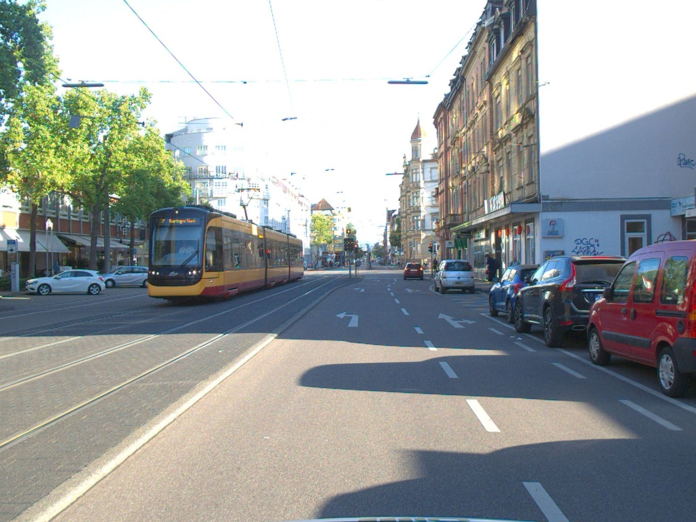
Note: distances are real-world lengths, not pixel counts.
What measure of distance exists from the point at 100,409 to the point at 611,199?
28.8 metres

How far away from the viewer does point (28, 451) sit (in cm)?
633

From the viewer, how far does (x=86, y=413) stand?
26.2 feet

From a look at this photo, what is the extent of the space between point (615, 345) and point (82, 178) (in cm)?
4947

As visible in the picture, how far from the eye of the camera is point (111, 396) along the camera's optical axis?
29.1 ft

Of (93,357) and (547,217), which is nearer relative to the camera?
(93,357)

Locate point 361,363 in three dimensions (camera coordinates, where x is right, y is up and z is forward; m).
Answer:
(0.23, -1.61, 11.53)

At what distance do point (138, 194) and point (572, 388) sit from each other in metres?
51.5

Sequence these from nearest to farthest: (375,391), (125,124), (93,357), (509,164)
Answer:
(375,391)
(93,357)
(509,164)
(125,124)

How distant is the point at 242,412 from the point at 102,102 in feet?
176

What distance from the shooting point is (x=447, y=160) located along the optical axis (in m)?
70.9

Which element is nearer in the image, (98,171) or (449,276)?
(449,276)

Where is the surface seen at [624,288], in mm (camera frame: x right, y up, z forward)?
(3911, -367, 9803)

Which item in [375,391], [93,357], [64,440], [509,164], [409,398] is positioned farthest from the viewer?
[509,164]

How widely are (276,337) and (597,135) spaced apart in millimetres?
22798

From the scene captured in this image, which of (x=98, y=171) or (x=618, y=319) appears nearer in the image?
(x=618, y=319)

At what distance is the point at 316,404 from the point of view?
8324 mm

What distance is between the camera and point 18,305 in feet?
119

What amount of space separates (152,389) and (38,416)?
5.27ft

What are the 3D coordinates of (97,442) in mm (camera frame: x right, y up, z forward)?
(-2288, -1583, 6542)

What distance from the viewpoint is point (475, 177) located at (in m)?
52.1

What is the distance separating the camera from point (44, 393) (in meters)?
9.43

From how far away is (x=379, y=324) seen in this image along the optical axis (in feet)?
61.5
